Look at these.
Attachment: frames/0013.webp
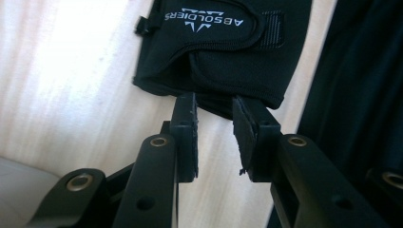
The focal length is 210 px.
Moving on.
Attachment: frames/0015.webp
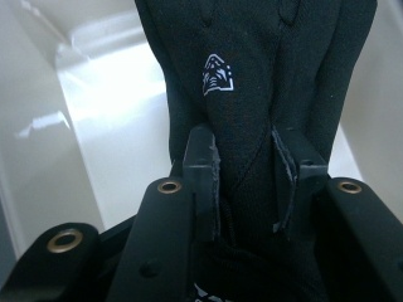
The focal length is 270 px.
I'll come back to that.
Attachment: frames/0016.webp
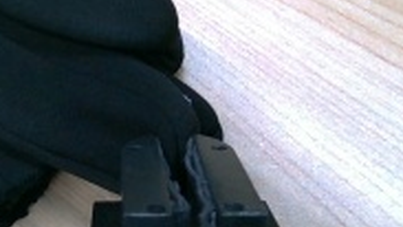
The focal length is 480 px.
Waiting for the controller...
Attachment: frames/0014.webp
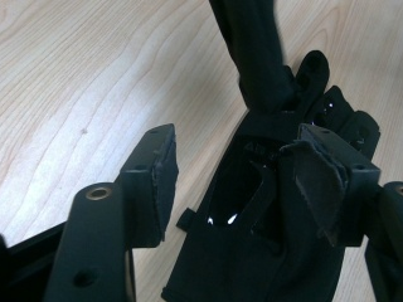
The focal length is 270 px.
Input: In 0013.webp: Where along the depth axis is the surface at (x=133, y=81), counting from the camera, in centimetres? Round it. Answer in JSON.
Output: {"result_cm": 15}
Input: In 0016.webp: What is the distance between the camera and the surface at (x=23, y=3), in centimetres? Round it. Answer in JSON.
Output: {"result_cm": 12}
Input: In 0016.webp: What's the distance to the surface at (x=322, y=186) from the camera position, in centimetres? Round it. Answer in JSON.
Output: {"result_cm": 13}
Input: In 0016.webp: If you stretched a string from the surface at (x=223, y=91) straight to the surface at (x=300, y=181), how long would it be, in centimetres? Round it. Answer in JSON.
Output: {"result_cm": 3}
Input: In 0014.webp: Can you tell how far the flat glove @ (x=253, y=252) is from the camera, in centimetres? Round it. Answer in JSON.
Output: {"result_cm": 15}
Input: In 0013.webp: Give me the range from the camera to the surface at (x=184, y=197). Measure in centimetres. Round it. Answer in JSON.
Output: {"result_cm": 16}
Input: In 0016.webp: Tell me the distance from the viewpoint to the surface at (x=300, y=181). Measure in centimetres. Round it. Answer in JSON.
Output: {"result_cm": 13}
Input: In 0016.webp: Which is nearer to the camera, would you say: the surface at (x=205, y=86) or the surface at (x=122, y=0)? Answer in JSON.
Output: {"result": "surface at (x=122, y=0)"}
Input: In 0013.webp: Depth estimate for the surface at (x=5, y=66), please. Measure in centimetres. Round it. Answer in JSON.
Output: {"result_cm": 15}
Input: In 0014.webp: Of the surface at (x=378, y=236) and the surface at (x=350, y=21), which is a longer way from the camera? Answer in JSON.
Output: {"result": "surface at (x=350, y=21)"}
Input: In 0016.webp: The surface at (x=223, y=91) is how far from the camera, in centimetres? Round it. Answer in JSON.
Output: {"result_cm": 14}
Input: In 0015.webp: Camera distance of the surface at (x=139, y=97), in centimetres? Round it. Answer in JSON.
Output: {"result_cm": 19}
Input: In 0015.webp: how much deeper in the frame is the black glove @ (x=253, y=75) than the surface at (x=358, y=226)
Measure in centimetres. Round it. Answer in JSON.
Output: {"result_cm": 3}
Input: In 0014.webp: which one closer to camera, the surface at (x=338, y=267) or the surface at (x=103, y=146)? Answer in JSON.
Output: {"result": "surface at (x=338, y=267)"}
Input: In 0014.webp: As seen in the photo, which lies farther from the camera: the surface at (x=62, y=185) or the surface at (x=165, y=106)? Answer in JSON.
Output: {"result": "surface at (x=165, y=106)"}
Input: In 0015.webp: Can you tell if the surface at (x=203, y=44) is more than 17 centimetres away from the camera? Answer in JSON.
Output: {"result": false}
